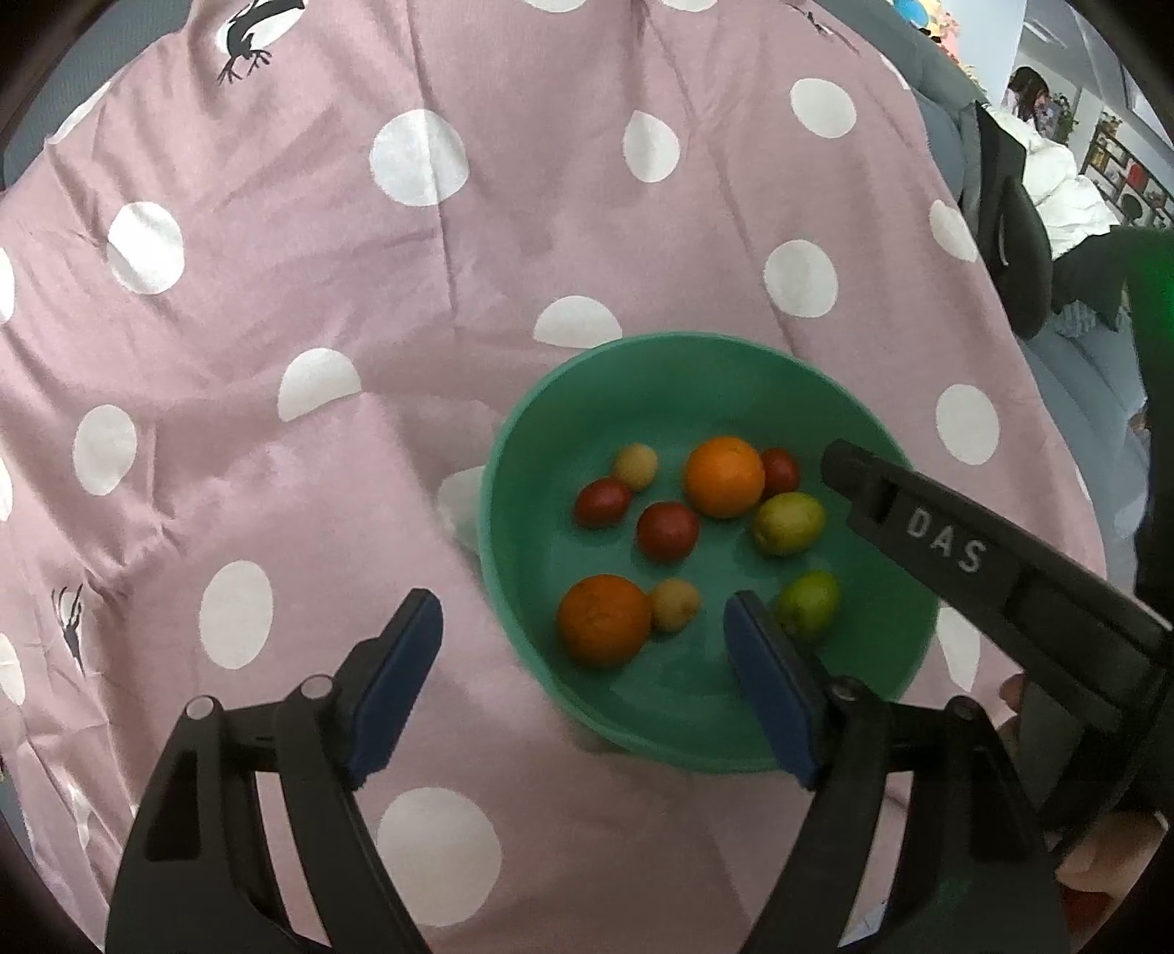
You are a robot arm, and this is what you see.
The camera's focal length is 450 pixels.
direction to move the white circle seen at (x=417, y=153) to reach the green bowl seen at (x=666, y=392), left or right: right
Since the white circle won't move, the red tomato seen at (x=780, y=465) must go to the left in the image to meet it.
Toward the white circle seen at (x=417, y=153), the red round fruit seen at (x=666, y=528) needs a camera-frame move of 15 centimetres to the left, 23 centimetres up and 1 centimetre back.
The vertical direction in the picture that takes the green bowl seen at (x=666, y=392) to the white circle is up.
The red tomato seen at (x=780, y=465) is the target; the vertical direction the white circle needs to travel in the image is down.
